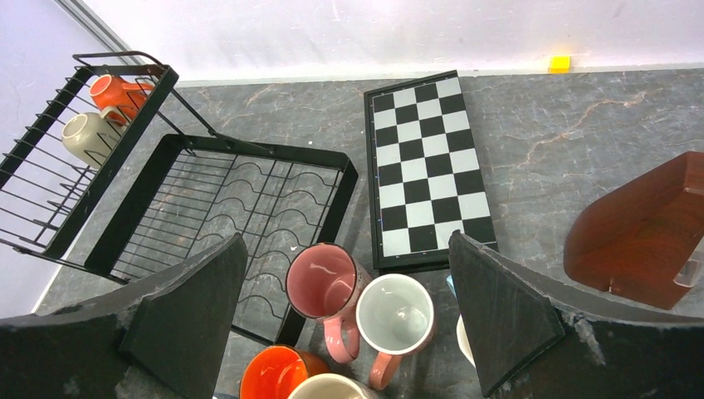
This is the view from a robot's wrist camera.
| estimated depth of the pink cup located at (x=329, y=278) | 465 mm |
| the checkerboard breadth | 142 mm |
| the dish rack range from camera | 649 mm |
